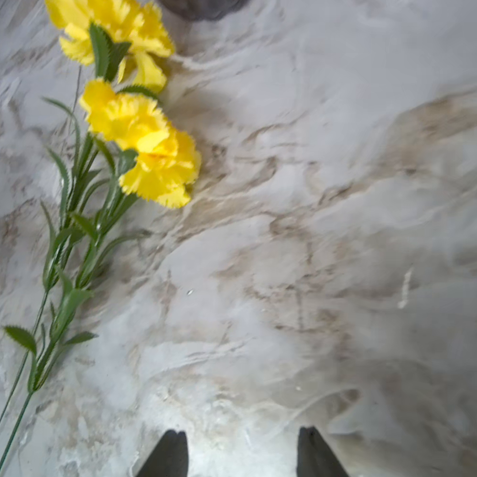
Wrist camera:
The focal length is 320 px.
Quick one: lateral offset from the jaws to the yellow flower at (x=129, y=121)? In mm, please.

Roughly 56 mm left for the yellow flower at (x=129, y=121).

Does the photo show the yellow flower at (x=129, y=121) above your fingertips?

Yes.

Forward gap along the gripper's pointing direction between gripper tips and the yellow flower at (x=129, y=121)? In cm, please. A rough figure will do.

11 cm.

